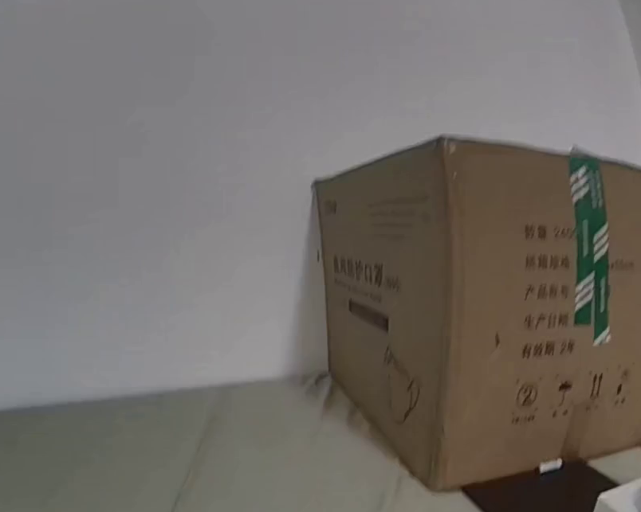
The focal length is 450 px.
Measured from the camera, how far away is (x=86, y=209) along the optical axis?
3.305 ft

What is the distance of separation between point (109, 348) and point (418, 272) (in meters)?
0.782

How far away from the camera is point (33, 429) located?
0.808 meters

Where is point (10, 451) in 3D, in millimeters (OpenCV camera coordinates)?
(-618, 377, 697)

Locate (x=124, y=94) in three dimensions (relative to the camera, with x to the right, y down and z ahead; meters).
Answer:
(-0.443, -0.424, 1.028)

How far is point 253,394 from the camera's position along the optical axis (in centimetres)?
102.3

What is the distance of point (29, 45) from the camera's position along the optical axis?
3.116 feet

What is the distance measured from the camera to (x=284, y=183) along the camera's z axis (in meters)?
1.149

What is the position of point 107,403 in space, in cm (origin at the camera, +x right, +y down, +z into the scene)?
(-51.3, 35.0, 96.8)

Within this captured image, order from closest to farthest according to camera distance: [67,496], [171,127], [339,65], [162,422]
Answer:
[67,496] → [162,422] → [171,127] → [339,65]

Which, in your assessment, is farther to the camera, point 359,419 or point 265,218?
point 265,218

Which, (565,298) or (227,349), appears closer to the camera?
(565,298)

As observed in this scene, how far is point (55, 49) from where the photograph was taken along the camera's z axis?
0.971 metres

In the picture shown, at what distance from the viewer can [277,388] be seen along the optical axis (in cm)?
106.1

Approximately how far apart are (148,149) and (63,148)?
0.212 m

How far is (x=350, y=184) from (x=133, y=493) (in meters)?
0.706

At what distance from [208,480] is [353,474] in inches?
9.17

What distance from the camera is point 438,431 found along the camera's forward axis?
62.1 centimetres

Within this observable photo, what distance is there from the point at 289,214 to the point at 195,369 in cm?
46.0

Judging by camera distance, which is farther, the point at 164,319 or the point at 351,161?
the point at 351,161

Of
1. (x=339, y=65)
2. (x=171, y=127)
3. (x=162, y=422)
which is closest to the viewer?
(x=162, y=422)

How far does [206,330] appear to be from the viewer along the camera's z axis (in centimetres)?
110.2

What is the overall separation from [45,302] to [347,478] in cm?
83.8
